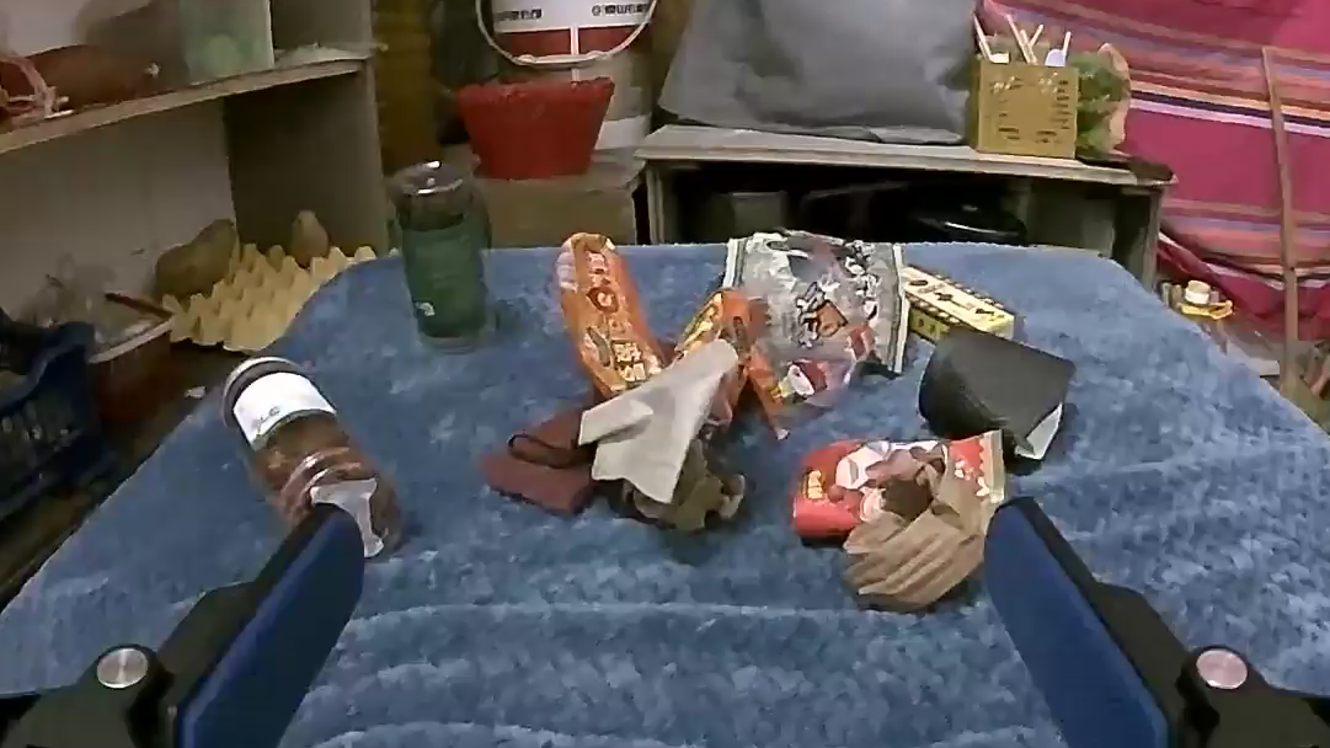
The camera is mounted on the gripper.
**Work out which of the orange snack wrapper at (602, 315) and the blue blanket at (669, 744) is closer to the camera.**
the blue blanket

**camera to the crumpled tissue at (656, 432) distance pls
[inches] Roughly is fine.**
~13 inches

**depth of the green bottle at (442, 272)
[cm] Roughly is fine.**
~50 centimeters

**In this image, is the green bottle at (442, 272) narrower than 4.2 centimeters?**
no

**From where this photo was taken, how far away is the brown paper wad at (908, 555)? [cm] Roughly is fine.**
~27 centimeters

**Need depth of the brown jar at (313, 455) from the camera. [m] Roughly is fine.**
~0.32 meters

